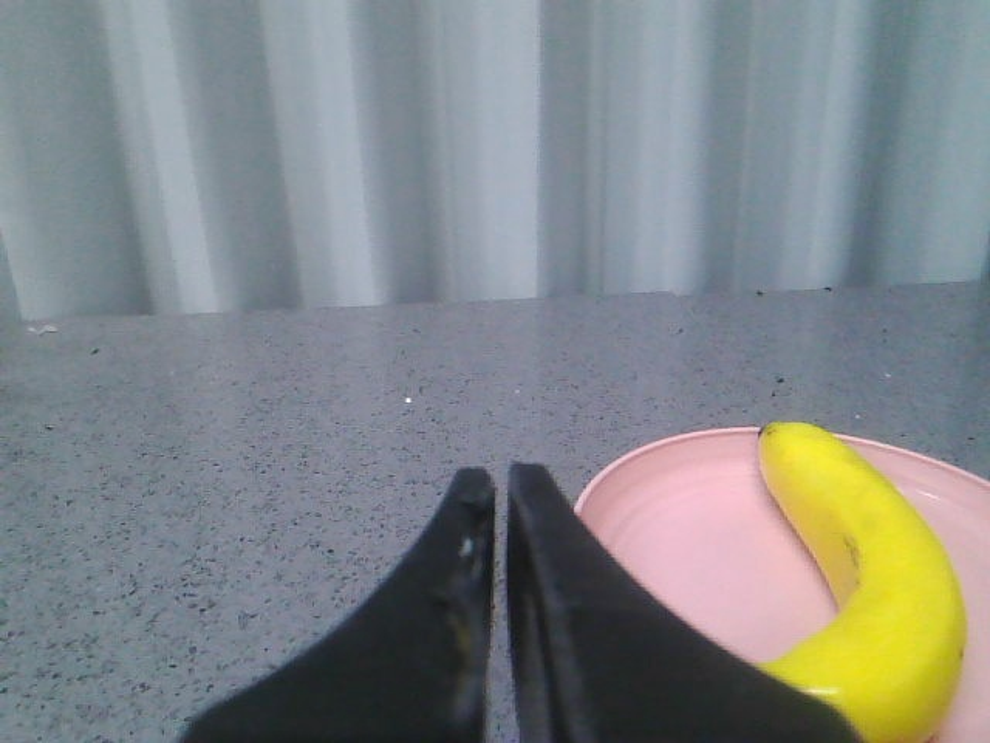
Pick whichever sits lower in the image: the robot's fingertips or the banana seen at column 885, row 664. the banana seen at column 885, row 664
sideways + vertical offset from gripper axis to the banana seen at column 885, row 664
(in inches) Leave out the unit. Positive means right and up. (4.7, -4.0)
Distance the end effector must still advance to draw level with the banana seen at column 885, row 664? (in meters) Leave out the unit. 0.085
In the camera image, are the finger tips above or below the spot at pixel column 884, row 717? above
